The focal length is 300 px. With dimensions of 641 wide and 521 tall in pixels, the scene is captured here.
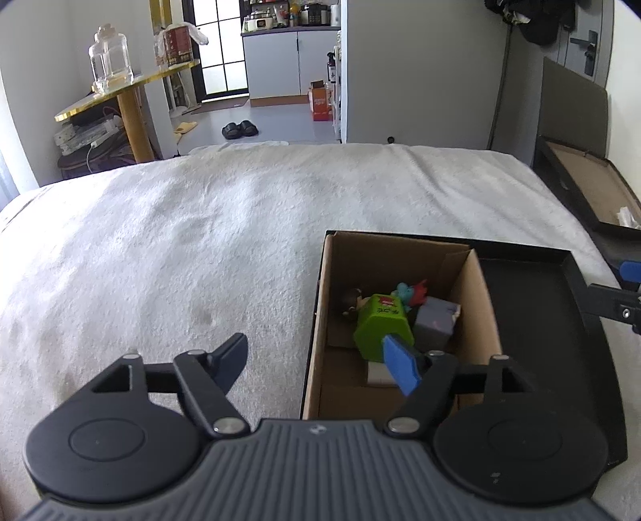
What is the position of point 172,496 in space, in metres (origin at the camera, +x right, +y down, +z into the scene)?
(-0.025, 0.040, 0.036)

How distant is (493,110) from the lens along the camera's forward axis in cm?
135.3

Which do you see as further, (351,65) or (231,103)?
(231,103)

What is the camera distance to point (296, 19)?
2.059m

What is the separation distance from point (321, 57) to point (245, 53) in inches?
26.57

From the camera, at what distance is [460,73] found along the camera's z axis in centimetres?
122.2

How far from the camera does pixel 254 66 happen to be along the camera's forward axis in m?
2.206

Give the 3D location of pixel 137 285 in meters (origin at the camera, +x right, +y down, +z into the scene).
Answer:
(-0.261, 0.029, 0.380)

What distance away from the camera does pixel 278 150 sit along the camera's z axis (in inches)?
26.93

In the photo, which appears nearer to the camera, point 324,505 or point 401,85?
point 324,505

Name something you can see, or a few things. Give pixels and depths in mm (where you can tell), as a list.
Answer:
- green block-like toy (381, 325): 254 mm
- gold side table (124, 92)
- black tray (529, 321): 312 mm
- brown cardboard box (477, 289): 253 mm
- grey cube (435, 321): 267 mm
- white bed cover (180, 249): 437 mm

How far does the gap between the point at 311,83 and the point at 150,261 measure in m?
2.035

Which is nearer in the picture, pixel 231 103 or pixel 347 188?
pixel 347 188

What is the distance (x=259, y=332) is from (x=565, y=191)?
0.800 metres

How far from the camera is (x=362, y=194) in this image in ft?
1.762

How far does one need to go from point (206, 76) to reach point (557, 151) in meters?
3.262

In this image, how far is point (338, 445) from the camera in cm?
5.4

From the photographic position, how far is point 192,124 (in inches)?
86.68
